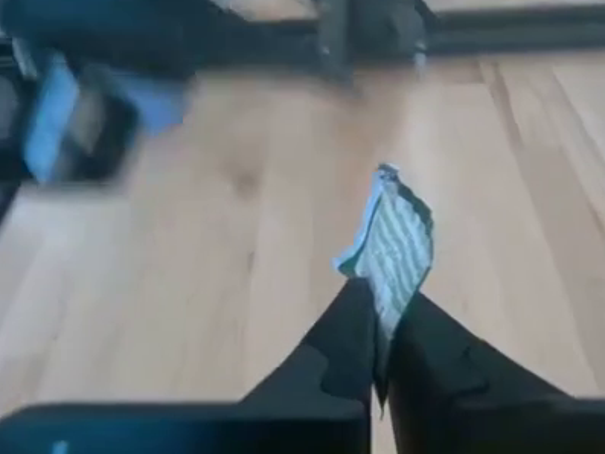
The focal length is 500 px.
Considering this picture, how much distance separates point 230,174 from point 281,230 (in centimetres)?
8.9

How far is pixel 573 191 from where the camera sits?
0.420 metres

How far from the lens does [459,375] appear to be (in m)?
0.062

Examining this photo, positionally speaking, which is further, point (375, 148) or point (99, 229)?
point (375, 148)

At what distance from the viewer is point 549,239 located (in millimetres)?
390

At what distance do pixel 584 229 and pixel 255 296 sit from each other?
10.75 inches

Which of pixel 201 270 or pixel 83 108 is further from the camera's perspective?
pixel 201 270

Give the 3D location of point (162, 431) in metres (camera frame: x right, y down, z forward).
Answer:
(-0.010, 0.014, 0.035)

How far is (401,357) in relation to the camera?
8.2cm

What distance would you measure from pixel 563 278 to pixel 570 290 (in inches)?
0.45

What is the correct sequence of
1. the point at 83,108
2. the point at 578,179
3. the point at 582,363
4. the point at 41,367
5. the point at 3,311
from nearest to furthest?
the point at 83,108 < the point at 582,363 < the point at 41,367 < the point at 3,311 < the point at 578,179

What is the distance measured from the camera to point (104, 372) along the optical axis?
35.2 cm

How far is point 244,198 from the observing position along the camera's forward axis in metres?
0.451

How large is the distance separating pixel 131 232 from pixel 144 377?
139 mm

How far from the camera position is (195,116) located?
0.539 meters

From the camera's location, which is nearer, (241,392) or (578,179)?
(241,392)

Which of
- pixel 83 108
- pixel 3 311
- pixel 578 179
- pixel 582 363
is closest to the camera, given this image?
pixel 83 108

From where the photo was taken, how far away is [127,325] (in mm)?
375

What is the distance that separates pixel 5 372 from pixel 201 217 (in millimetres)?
185

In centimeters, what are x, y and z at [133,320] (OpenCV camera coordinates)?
(-12.6, 7.0, 37.6)

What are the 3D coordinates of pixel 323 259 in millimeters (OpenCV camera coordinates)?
(18, 26, 397)

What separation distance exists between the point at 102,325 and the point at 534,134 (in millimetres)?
423

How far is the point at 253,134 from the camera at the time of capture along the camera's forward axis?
0.509m
